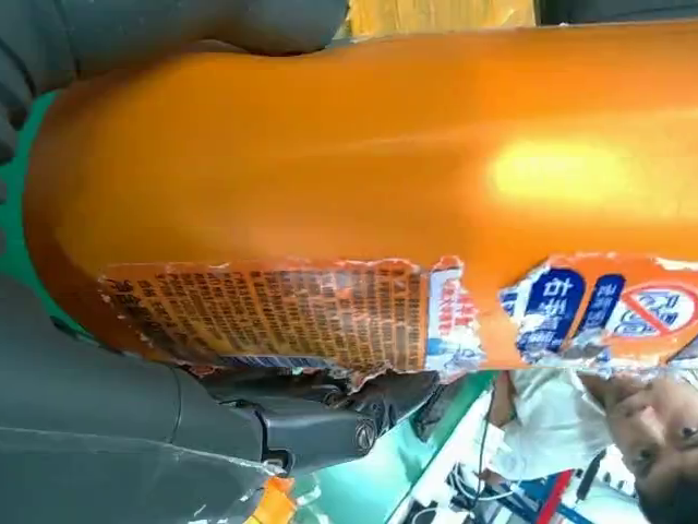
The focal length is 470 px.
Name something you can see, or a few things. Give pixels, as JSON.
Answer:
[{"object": "bottle", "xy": [434, 174]}]

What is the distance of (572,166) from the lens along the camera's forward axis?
83 mm

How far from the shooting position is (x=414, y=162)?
84 mm

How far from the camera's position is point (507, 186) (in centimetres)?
8.3

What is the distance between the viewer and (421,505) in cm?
79.3

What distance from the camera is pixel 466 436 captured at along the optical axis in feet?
2.73

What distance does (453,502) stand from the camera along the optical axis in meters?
0.85

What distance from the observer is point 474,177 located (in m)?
0.08
